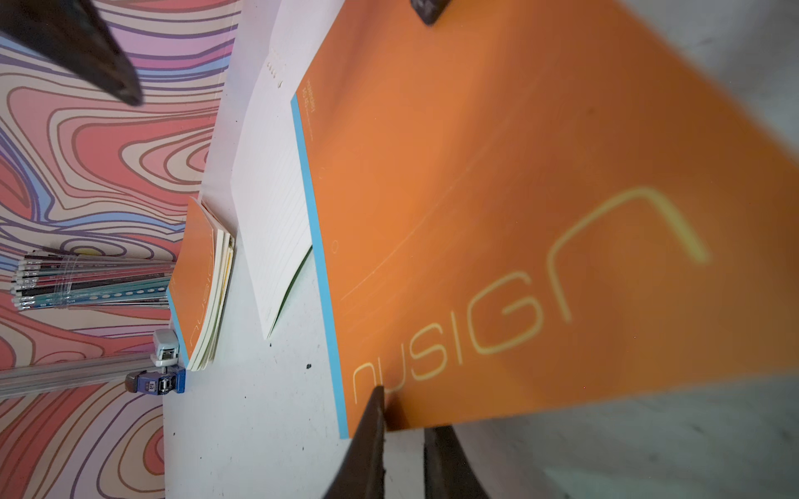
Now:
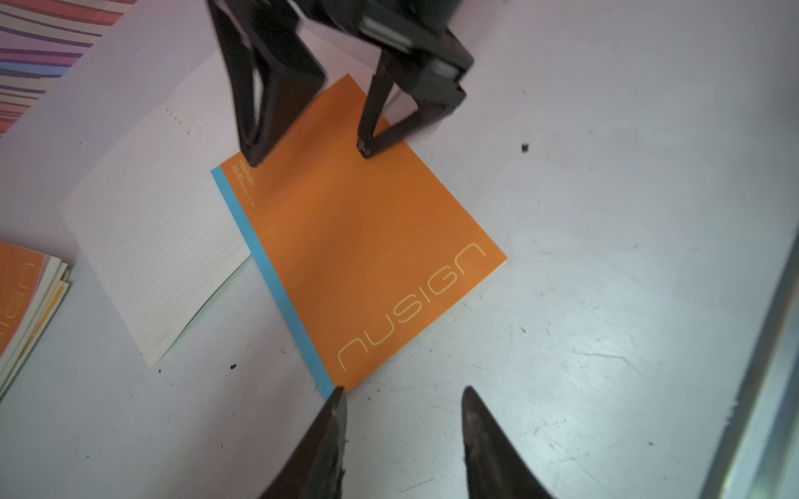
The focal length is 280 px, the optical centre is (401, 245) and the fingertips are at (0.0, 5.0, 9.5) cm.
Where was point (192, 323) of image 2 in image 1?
[286, 304]
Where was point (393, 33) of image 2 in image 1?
out of view
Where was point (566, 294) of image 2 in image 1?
out of view
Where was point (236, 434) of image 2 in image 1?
[311, 444]
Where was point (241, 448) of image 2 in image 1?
[315, 463]
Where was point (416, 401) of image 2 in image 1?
out of view
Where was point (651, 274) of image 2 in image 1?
out of view
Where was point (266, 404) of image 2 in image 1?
[332, 427]
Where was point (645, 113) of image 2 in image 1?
out of view
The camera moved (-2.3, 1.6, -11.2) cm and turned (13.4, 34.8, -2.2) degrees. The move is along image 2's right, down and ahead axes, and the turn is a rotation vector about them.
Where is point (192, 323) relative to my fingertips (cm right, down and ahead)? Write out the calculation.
Match in image 1: (286, 304)
Lens distortion: small
With the camera's turn undone = (286, 304) rotated by (-13.4, -34.8, 2.2) degrees = (-86, 445)
Shift in x = -86 - 192 = -278 px
Pixels from centre = -86 - 401 = -487 px
Depth = (focal length * move right - pixels from centre * move ahead) / shift = (280 * (-2.3) - (-487) * (-11.2)) / (-278) = (-644 - 5454.4) / (-278) = -6098.4 / (-278) = 21.9 cm
Right of the camera ~ -16.4 cm
Down from the camera ~ 5.7 cm
From the fingertips = (right, down, depth) - fingertips = (-16.4, 5.7, 21.9) - (0.0, 5.0, 9.5) = (-16.4, 0.7, 12.4) cm
If I closed now, would that point be between the fingertips? no
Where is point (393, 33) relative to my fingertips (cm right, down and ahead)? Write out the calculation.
Match in image 1: out of view, so can't triangulate
Depth by eye ~ 12.2 cm
Right of the camera ~ -0.3 cm
Down from the camera ~ -8.7 cm
From the fingertips = (right, down, depth) - fingertips = (-0.3, -8.7, 12.2) - (0.0, 5.0, 9.5) = (-0.3, -13.7, 2.7) cm
If I closed now, would that point be between the fingertips? no
